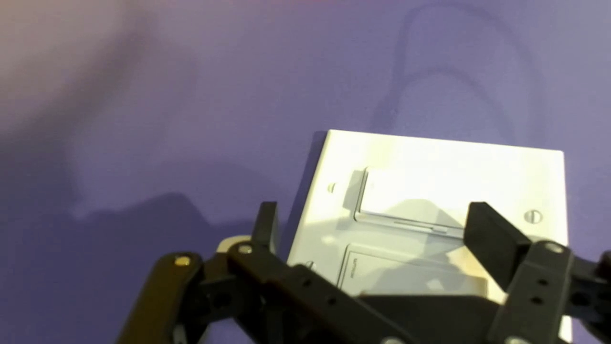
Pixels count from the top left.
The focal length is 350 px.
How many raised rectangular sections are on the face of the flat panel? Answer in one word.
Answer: Two
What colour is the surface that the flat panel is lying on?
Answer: The surface is bluish purple.
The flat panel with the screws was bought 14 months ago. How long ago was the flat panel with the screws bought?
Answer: It was bought 14 months ago.
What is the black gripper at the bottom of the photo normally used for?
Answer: It is used for grasping and holding objects.
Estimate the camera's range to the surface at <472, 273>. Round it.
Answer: I'd say 16 centimeters.
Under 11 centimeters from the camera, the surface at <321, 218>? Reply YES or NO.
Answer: NO.
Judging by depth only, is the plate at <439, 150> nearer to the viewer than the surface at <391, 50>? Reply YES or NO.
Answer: YES.
